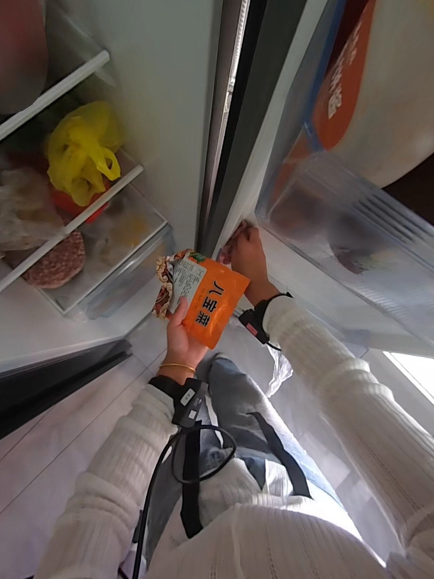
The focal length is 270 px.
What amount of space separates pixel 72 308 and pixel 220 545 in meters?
0.70

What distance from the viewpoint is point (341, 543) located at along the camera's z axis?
22.3 cm

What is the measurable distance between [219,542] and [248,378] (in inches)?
26.35

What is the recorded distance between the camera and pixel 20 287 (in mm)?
630

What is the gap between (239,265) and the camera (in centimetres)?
51.0

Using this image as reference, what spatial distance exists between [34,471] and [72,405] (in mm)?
331

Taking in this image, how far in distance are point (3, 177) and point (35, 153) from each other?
0.614 feet

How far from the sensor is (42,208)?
0.54 m

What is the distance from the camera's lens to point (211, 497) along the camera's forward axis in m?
0.37

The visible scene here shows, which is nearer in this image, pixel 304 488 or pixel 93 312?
pixel 304 488

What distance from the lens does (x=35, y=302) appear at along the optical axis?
678mm

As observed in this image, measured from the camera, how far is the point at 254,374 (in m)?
1.35

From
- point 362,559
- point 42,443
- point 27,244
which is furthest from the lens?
point 42,443

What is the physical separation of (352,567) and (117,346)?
1191 mm

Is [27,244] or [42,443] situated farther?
[42,443]

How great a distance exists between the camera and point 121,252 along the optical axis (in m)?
0.88

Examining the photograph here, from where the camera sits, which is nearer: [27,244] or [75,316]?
[27,244]

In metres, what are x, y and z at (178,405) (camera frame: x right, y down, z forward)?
(-0.058, 0.175, 0.400)

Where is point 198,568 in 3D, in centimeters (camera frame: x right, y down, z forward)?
(-1.6, 24.6, 23.4)

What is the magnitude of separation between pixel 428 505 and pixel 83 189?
670 mm

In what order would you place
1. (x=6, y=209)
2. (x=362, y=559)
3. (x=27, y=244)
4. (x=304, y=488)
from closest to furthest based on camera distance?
(x=362, y=559), (x=304, y=488), (x=6, y=209), (x=27, y=244)

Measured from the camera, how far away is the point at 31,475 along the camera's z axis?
116.6 cm

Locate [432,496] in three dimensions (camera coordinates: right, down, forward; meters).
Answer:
(0.163, 0.156, 0.200)
